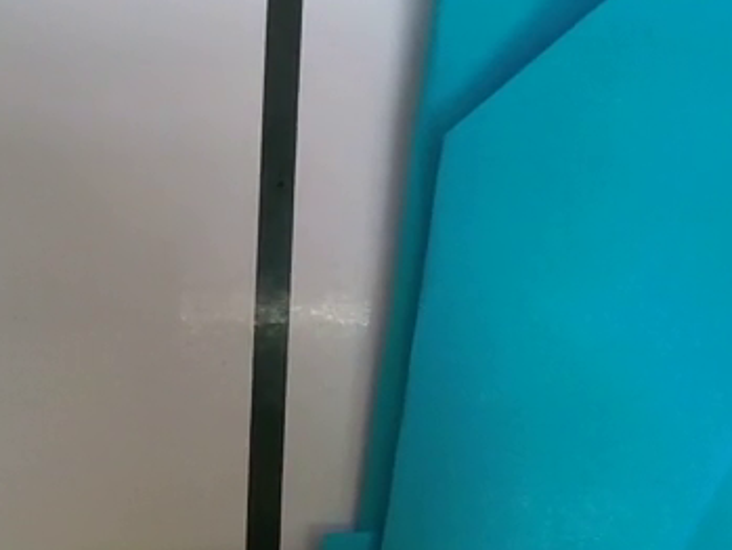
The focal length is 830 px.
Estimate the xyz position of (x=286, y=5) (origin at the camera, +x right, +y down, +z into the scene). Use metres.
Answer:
(-0.009, -0.029, 0.091)

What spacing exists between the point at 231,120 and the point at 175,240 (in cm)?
1.4

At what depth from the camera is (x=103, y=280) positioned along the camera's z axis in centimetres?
8.4

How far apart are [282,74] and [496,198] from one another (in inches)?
1.05

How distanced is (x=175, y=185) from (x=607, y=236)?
1.89 inches

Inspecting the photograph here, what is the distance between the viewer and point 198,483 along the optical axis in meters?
0.088

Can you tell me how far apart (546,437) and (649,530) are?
0.020 metres

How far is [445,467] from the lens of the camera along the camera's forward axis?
3.58 inches

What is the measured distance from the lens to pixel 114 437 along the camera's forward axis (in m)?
0.085

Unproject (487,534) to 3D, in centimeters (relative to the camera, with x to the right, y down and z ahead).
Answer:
(1.4, 2.9, 9.3)

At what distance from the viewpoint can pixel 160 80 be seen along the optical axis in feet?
0.283

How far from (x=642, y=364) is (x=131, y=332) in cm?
5.9

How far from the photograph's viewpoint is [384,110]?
0.096 metres

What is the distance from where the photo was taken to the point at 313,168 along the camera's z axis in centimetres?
9.3

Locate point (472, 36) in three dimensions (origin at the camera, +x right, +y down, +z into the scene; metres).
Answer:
(0.011, -0.025, 0.090)

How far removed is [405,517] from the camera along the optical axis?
0.091 meters

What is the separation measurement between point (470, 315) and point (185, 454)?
0.112 feet

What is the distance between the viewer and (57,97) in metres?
0.083
